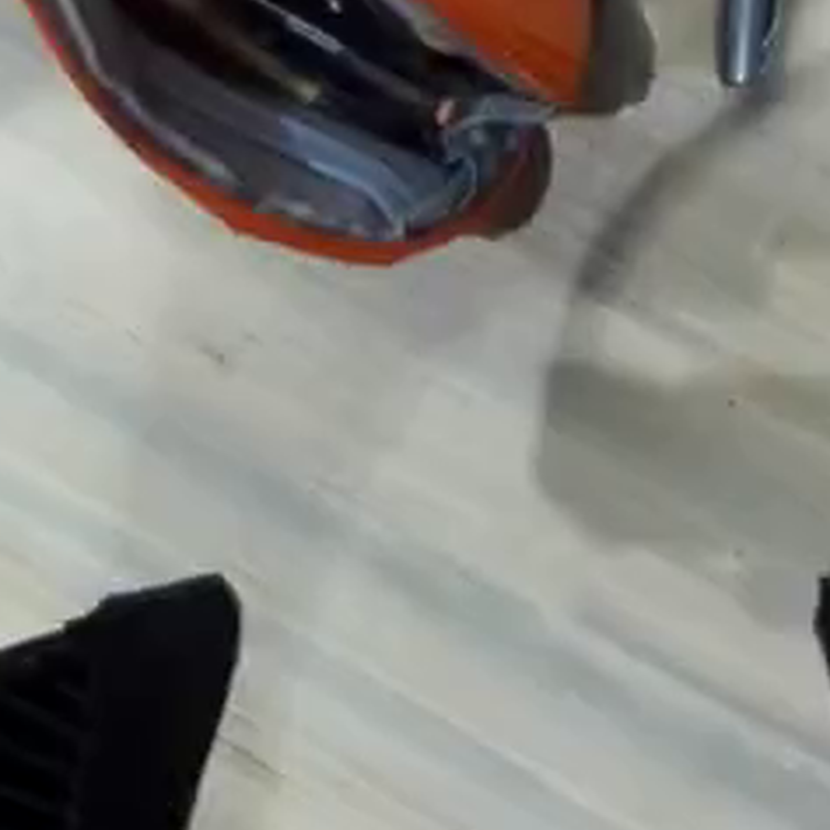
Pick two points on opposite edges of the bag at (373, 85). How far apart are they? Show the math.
Physical size ≈ 14.3 cm
Endpoints: (78, 85), (646, 85)
Size in the image = 646 − 78 = 568 px
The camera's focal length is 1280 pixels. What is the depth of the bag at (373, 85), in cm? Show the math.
Distance = focal length × physical size ÷ size in the image = 1280 × 14.3 ÷ 568 = 32.2 cm
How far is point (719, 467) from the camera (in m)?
0.365
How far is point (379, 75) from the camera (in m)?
0.317
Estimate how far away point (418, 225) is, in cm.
30.5
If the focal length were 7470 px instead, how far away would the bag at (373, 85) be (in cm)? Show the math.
Distance = focal length × physical size ÷ size in the image = 7470 × 14.3 ÷ 568 = 188.1 cm
